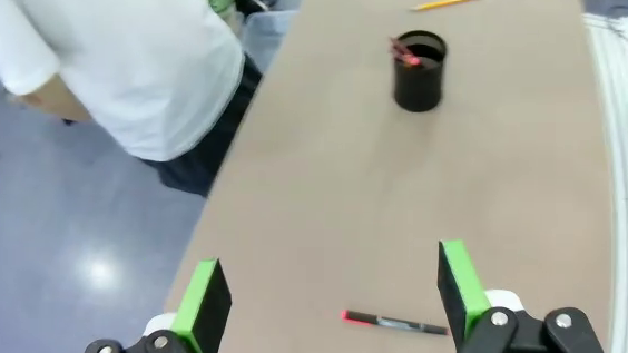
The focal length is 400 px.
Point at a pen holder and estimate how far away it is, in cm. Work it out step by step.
Position in the image: (416, 84)
Opposite edges: (413, 112), (423, 31)
Size in pixels = √((423 - 413)² + (112 - 31)²) = 82 px
Real size ≈ 12.5 cm
Depth = focal length × real size / size in pixels = 400 × 12.5 / 82 = 61.0 cm
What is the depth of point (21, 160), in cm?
205.1
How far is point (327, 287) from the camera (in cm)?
50.1
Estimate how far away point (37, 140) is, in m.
2.118
